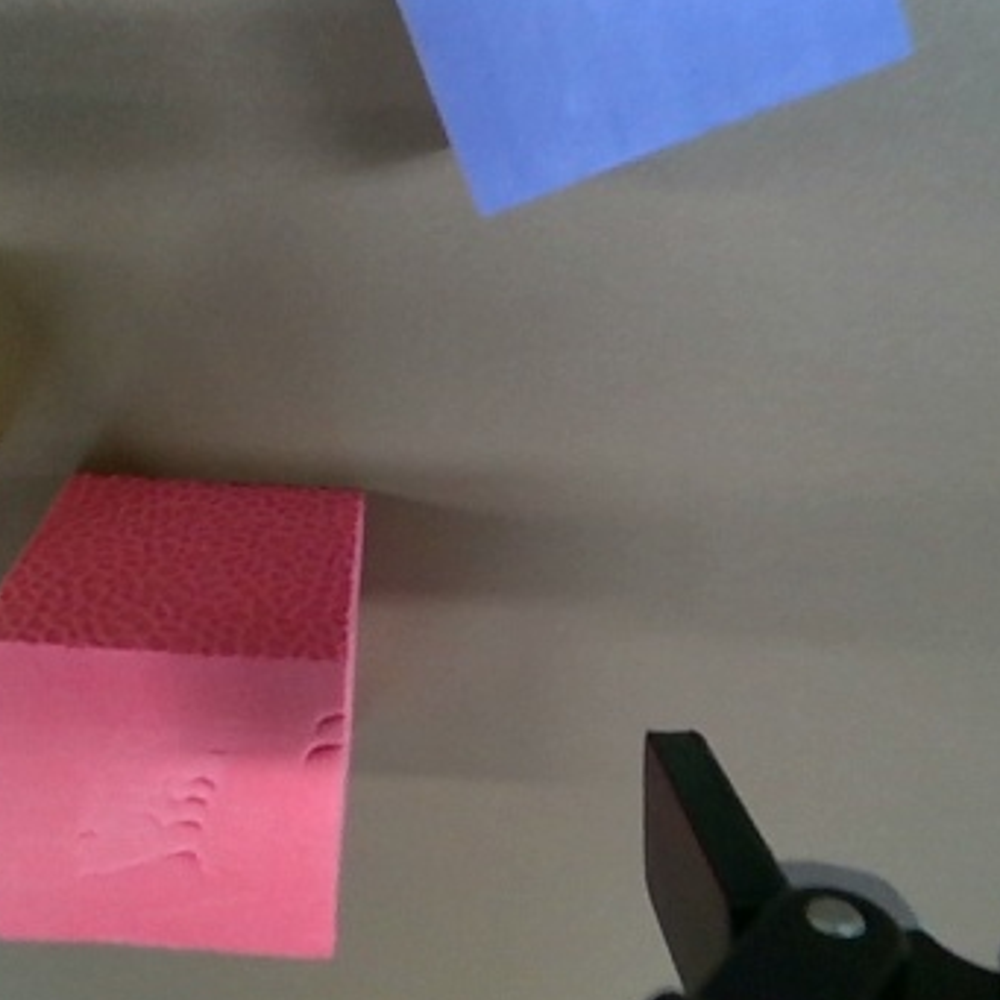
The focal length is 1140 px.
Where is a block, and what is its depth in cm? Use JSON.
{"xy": [159, 652], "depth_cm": 17.9}
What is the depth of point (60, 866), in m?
0.193
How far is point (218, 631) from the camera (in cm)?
18.5
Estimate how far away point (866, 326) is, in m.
0.218
